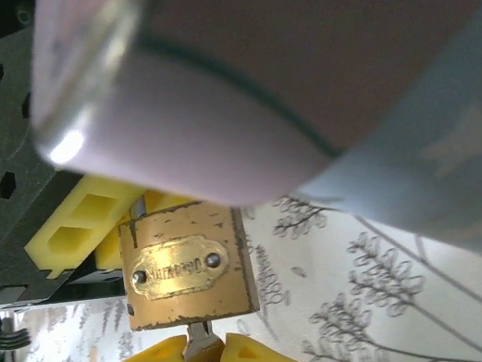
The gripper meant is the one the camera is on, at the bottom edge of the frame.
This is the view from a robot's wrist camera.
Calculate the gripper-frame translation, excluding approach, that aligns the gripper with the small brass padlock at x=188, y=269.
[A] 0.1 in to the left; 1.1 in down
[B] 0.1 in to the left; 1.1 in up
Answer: B
